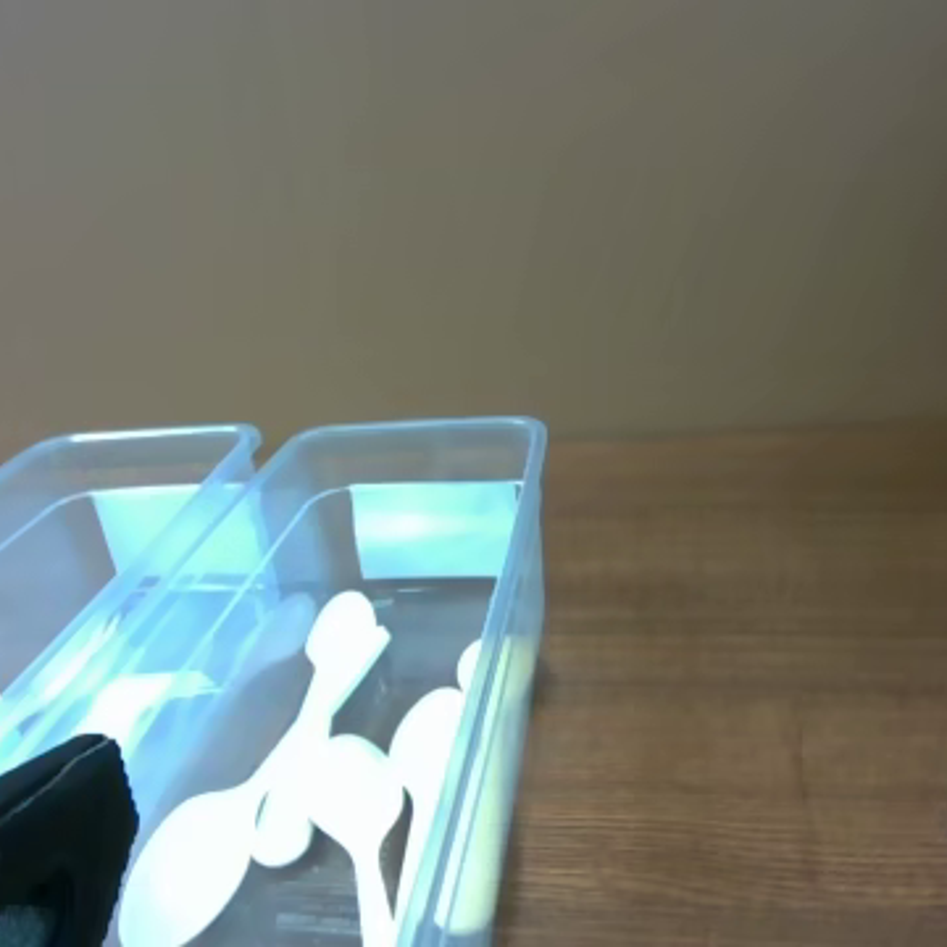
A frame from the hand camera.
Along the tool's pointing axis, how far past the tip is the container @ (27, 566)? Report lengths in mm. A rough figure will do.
298

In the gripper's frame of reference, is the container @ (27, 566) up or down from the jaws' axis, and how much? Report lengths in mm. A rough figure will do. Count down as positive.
152

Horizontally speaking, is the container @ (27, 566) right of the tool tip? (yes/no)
No

